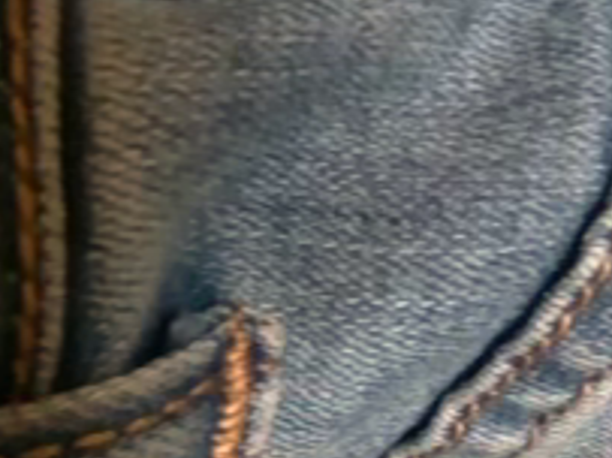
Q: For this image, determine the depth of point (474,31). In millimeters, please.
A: 86 millimeters
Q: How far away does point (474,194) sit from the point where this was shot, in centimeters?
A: 8.6 centimeters
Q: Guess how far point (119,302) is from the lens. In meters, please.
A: 0.082 meters
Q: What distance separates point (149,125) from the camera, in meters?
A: 0.081 meters
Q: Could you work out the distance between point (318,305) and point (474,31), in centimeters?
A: 2.8 centimeters
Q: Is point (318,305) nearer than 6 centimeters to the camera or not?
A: No
